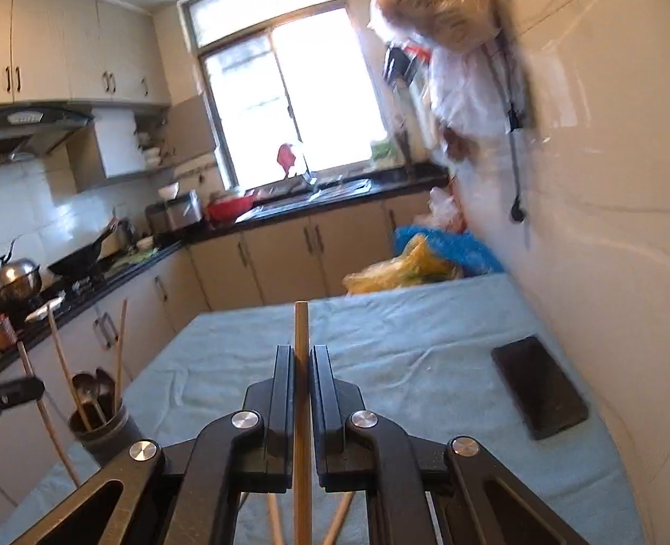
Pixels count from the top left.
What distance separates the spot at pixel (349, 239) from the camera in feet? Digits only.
5.2
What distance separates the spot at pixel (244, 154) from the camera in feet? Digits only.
7.1
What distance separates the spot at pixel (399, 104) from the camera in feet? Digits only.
5.7
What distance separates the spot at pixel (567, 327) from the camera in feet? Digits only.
1.7
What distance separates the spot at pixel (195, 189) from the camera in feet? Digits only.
7.1
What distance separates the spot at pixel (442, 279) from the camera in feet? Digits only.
3.2
